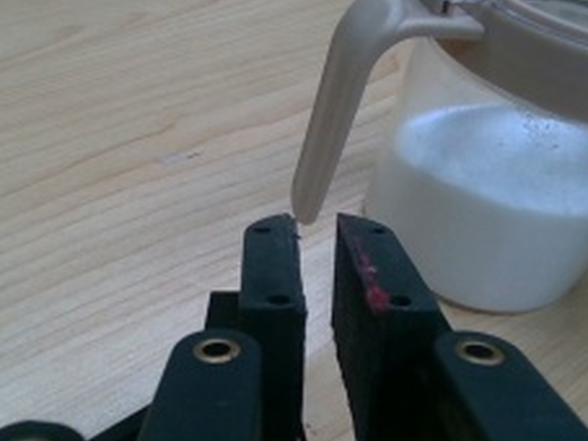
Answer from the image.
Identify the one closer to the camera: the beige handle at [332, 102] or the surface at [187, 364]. The surface at [187, 364].
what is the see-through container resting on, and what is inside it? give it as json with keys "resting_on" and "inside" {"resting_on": "light wood-grain surface", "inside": "white substance"}
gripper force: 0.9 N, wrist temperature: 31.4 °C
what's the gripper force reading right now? the gripper force is reading 0.9 N.
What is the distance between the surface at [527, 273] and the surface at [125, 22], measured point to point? 229 mm.
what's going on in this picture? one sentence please a dark two-fingered gripper is reaching toward the beige handle of a clear container partly filled with something white, on a light wood-grain surface.
